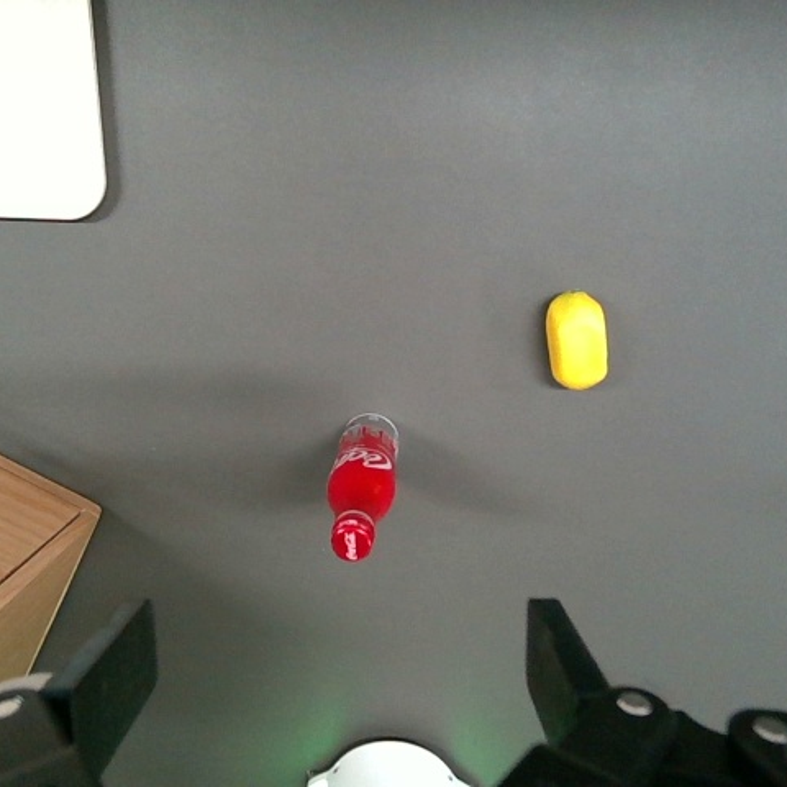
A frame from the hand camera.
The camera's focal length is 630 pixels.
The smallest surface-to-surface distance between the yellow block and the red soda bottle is 14cm.
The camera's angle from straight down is 17 deg.
